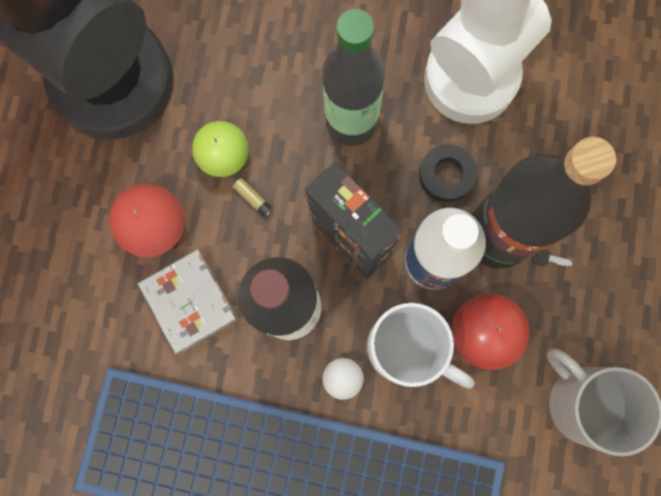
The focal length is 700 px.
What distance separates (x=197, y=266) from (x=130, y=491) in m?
0.244

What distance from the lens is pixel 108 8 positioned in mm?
613

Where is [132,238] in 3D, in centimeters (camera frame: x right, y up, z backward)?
(-20.4, 1.0, -72.0)

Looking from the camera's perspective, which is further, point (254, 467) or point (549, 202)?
point (254, 467)

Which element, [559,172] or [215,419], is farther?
[215,419]

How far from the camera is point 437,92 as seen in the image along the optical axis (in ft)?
2.532

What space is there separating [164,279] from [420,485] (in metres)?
0.347

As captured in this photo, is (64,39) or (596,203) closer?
(64,39)

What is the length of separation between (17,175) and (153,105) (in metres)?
0.180

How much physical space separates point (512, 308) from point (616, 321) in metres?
0.141

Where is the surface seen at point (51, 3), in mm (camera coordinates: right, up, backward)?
(-231, 202, -577)

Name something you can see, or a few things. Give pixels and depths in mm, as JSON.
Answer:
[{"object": "mug", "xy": [603, 406], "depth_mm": 743}, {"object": "bottle", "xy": [541, 202], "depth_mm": 554}, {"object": "battery", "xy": [252, 197], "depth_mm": 776}, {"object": "key", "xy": [547, 257], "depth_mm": 770}]

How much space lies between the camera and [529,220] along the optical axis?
22.68 inches

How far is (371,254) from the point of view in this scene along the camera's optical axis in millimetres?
622

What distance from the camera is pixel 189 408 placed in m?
0.739

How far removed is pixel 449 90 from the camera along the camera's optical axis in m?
0.770

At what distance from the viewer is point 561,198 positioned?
0.539 m

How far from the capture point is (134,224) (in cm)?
71.6
